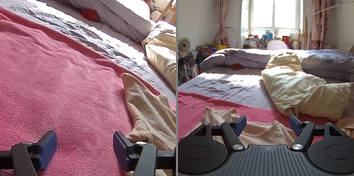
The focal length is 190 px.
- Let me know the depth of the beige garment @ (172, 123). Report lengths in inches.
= 10.3
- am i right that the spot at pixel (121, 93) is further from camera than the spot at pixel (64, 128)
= Yes
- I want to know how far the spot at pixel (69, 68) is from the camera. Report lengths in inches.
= 11.9
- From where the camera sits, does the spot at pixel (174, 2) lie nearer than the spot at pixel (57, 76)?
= No
